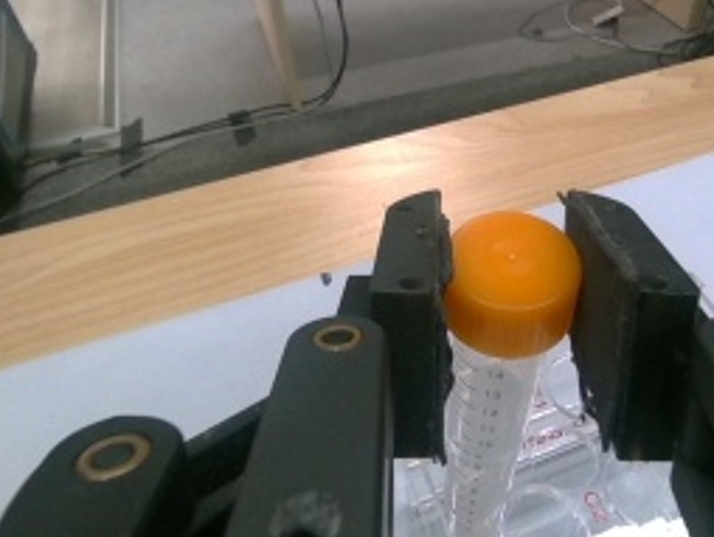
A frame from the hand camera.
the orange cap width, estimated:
1.7 centimetres
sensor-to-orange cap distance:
8.2 centimetres
